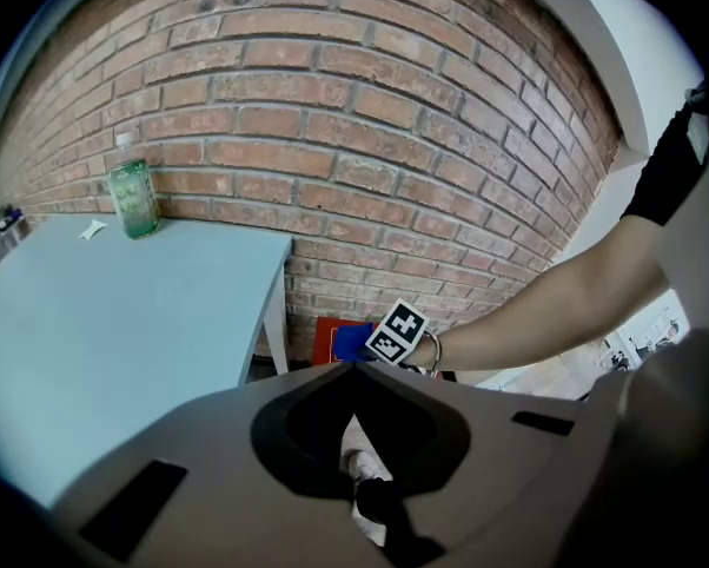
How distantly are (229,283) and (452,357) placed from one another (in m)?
0.35

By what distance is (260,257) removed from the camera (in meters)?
0.28

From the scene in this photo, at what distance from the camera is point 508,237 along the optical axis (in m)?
0.39

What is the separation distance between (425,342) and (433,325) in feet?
1.41

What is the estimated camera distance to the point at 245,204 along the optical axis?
30.5cm

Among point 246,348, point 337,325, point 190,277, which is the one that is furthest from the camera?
point 337,325

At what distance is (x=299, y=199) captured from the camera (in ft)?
1.02

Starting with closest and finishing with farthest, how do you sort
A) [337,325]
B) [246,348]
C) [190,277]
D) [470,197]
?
[246,348] → [190,277] → [470,197] → [337,325]

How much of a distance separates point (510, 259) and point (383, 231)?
17.22 inches

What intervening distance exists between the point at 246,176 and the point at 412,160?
0.31m

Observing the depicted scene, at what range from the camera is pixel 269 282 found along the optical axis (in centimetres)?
25.0

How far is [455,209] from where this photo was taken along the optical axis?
340 millimetres

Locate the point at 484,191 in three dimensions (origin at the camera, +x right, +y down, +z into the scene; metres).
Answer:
(0.285, -0.201, 0.309)

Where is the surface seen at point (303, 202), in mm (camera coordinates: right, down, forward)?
(-99, -157, 316)

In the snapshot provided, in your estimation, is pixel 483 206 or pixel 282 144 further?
pixel 483 206

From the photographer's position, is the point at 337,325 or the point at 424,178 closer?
the point at 424,178

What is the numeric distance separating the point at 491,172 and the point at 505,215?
129 millimetres

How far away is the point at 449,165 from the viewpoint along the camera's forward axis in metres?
0.28

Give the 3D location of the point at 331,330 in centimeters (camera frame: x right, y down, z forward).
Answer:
(-6.1, 12.5, 46.7)

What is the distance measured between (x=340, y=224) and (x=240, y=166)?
8.79 inches

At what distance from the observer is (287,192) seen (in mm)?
300

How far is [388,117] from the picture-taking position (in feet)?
0.73
